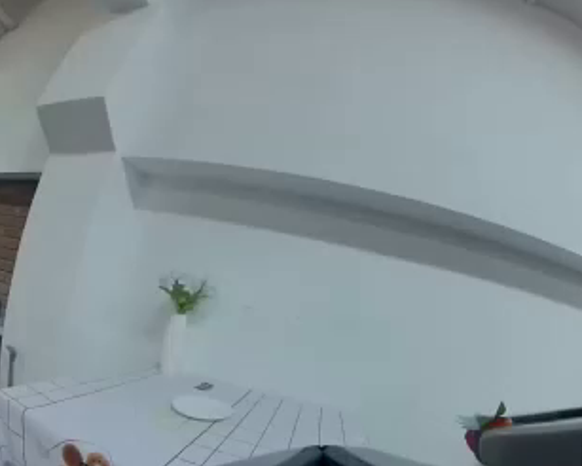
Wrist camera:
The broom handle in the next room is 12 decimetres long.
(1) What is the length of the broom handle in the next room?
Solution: 12 decimetres
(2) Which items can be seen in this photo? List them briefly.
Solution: table, plate, plant, vase, wall
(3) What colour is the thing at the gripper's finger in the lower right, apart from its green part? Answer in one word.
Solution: red
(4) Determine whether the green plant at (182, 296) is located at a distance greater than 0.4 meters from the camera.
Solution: yes
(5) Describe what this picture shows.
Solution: A wide-angle view shows a pale wall with a long recessed ledge above a table with a white, line-patterned top.
